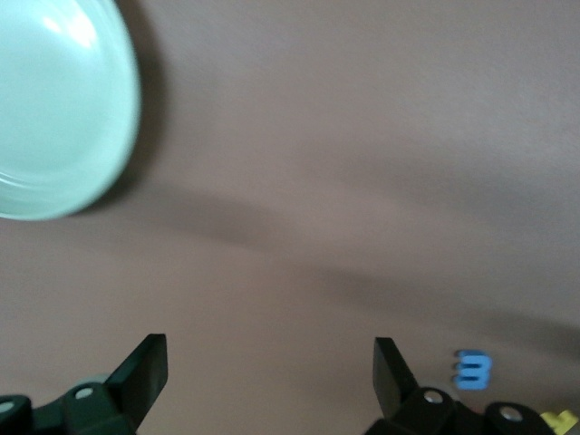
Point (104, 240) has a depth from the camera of 0.290 metres.
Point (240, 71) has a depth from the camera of 0.240 metres.
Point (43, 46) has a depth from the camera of 0.236 metres.
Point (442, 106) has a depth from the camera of 0.240 metres.
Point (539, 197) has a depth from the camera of 0.257 metres.
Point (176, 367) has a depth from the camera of 0.330 metres.
